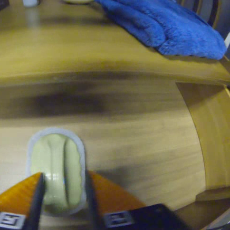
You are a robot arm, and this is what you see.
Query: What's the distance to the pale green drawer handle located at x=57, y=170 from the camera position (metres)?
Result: 0.141 m
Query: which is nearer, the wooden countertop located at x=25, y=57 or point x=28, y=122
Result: the wooden countertop located at x=25, y=57
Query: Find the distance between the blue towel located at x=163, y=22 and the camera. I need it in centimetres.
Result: 13.0 cm
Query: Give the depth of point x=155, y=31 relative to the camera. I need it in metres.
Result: 0.137 m
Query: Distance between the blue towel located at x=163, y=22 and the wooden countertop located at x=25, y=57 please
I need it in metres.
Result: 0.145 m
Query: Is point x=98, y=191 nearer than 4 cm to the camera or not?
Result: nope
